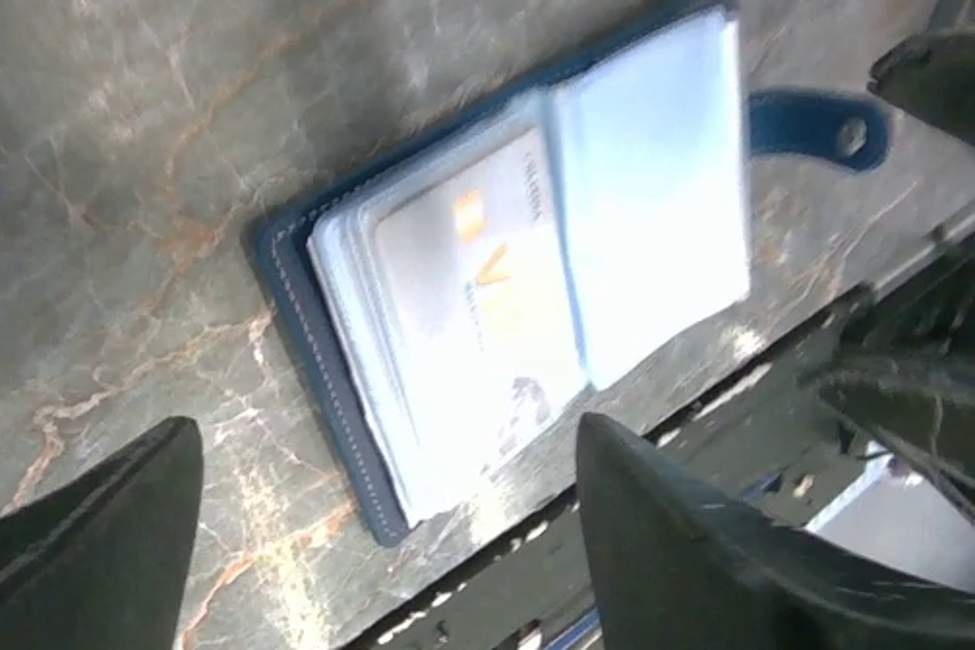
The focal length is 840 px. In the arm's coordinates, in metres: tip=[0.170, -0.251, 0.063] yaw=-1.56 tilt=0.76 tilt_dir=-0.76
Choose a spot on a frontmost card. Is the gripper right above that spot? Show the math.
Frontmost card: at (471, 262)
Spot straight below the gripper: (253, 342)
Offset right in the picture ≈ 0.052 m
Offset up in the picture ≈ 0.013 m
Picture right, in the arm's axes = (cos(yaw), sin(yaw)) = (cos(-1.56), sin(-1.56)) = (0.011, -1.000)
Picture up, in the arm's axes = (-sin(yaw), cos(yaw)) = (1.000, 0.011)
Move = offset right × picture right + offset up × picture up = 0.052 × (0.011, -1.000) + 0.013 × (1.000, 0.011) = (0.014, -0.052) m
New position = tip + move = (0.170, -0.251) + (0.014, -0.052) = (0.184, -0.303) m
Length of the move = √(0.014² + (-0.052)²) = 0.054 m
Lined up (within 0.02 m)? 0.054 ≥ 0.02, so no
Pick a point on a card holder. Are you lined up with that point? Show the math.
Card holder: at (830, 126)
Spot straight below the gripper: (253, 342)
Offset right in the picture ≈ 0.170 m
Offset up in the picture ≈ 0.040 m
Picture right, in the arm's axes = (cos(yaw), sin(yaw)) = (cos(-1.56), sin(-1.56)) = (0.011, -1.000)
Picture up, in the arm's axes = (-sin(yaw), cos(yaw)) = (1.000, 0.011)
Move = offset right × picture right + offset up × picture up = 0.170 × (0.011, -1.000) + 0.040 × (1.000, 0.011) = (0.042, -0.170) m
New position = tip + move = (0.170, -0.251) + (0.042, -0.170) = (0.212, -0.421) m
Length of the move = √(0.042² + (-0.170)²) = 0.175 m
Lined up (within 0.02 m)? 0.175 ≥ 0.02, so no
